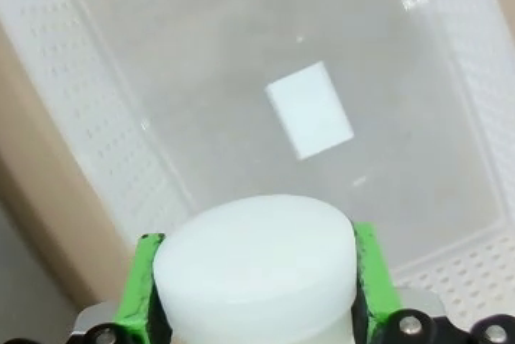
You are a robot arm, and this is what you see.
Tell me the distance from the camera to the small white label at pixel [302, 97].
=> The depth of the small white label at pixel [302, 97] is 0.306 m.
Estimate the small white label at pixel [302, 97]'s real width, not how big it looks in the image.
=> In reality, the small white label at pixel [302, 97] is 0.037 m wide.
